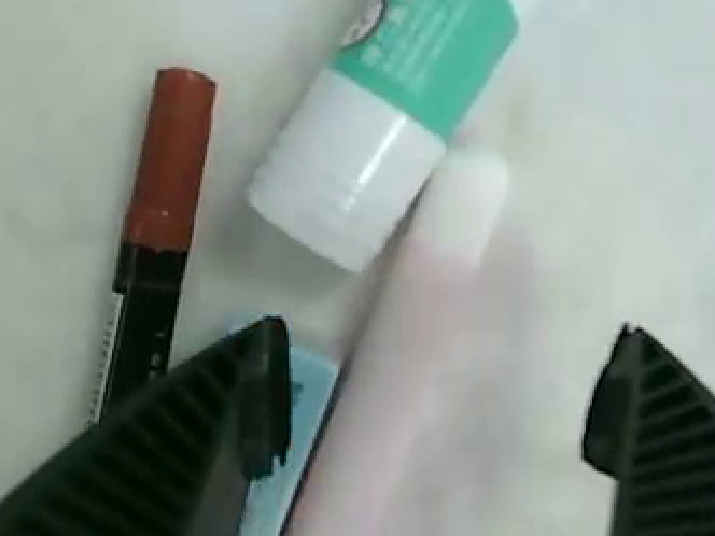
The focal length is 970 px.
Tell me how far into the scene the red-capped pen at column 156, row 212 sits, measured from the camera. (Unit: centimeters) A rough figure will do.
15 cm

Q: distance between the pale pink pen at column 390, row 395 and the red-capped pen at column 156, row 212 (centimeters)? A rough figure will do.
5 cm

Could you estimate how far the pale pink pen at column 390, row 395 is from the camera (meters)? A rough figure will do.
0.15 m

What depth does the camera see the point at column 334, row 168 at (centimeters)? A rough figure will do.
14 cm

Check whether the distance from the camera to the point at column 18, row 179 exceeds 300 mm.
no

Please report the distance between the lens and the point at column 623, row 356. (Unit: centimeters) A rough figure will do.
12 cm

